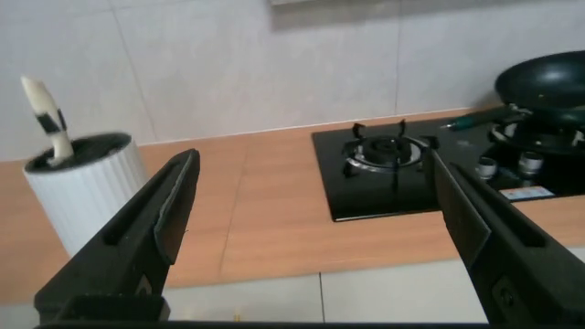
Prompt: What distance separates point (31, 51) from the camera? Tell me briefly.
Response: It's roughly 849 millimetres from the lens.

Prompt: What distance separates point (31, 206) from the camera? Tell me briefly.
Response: It's roughly 704 millimetres from the lens.

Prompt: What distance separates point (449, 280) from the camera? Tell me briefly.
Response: It's roughly 531 millimetres from the lens.

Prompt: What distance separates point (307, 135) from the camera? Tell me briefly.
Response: It's roughly 929 millimetres from the lens.

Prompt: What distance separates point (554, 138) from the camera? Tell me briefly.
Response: It's roughly 675 millimetres from the lens.

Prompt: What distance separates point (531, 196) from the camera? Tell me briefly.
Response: It's roughly 577 millimetres from the lens.

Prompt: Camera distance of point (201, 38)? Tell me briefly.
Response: The camera is 853 millimetres from point (201, 38).

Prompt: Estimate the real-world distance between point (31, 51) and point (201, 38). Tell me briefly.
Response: roughly 490 millimetres

